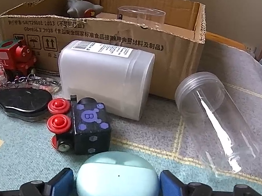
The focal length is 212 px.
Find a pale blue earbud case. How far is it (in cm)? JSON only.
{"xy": [117, 183], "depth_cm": 12.7}
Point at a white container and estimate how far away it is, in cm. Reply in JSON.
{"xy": [104, 77], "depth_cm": 18.0}
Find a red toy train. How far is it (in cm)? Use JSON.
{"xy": [15, 55], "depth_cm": 21.9}
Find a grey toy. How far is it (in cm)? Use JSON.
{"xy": [82, 5], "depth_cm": 30.7}
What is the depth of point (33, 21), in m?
0.208
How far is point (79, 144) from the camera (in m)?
0.166
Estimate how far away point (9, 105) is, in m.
0.198
